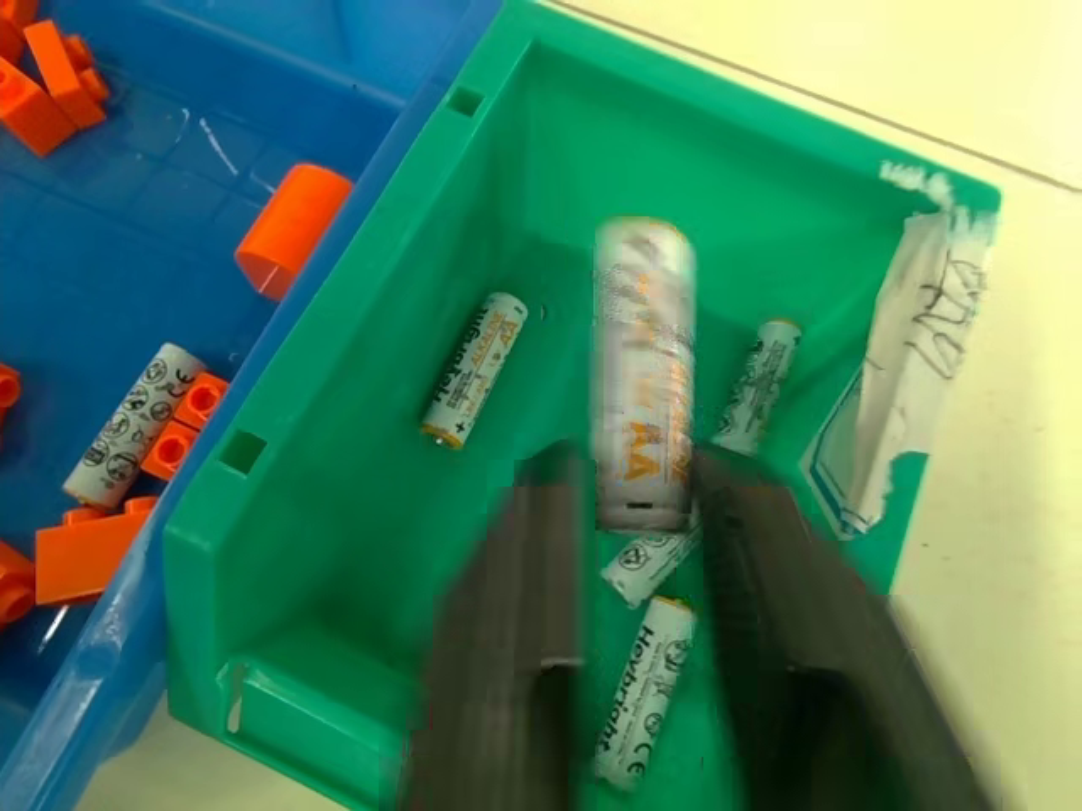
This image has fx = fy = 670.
The camera sees the blurred battery at (644, 355) at a depth of 4in.
